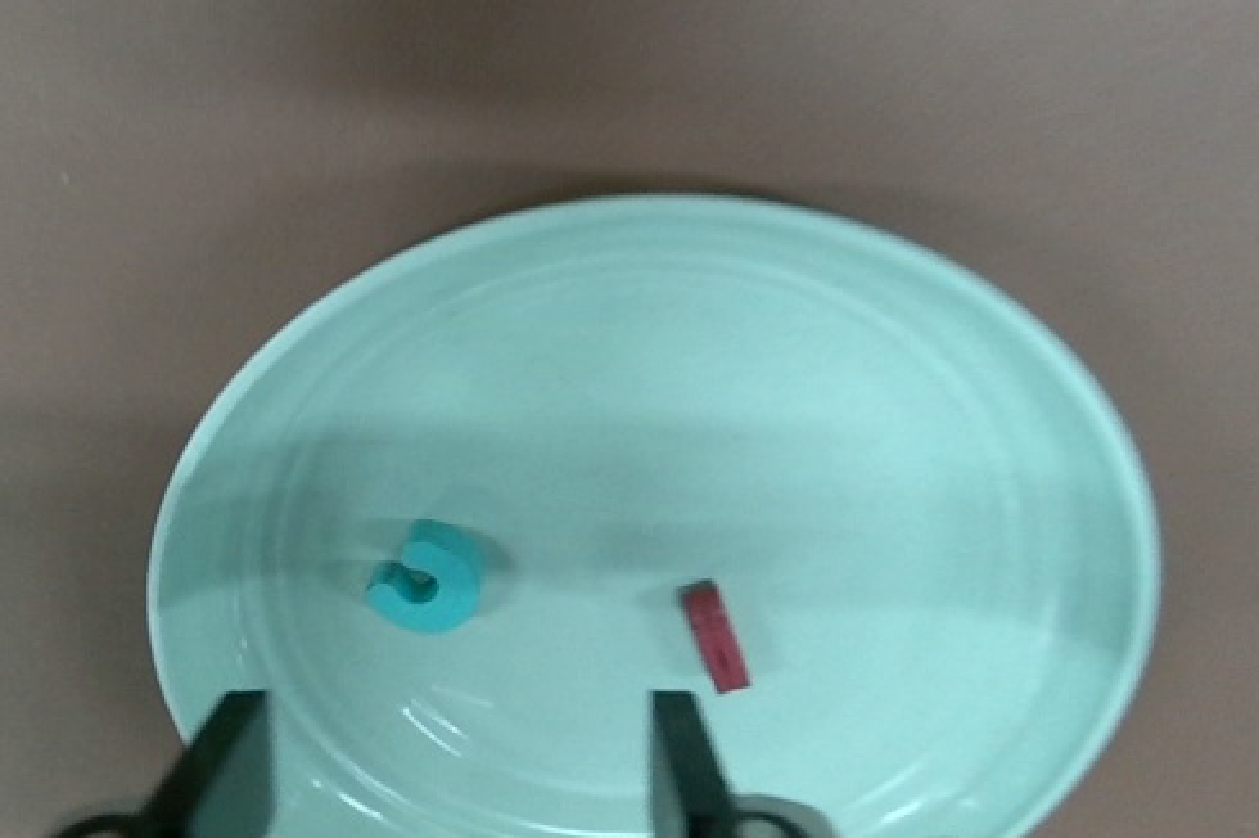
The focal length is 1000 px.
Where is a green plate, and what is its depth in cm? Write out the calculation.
Position in the image: (928, 376)
Opposite edges: (169, 706), (1120, 425)
Size in pixels = √((1120 − 169)² + (706 − 425)²) = 992 px
Actual size ≈ 19.1 cm
Depth = focal length × actual size / size in pixels = 1000 × 19.1 / 992 = 19.3 cm
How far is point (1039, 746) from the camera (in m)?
0.214
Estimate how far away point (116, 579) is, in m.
0.225
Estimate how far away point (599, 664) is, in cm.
22.5
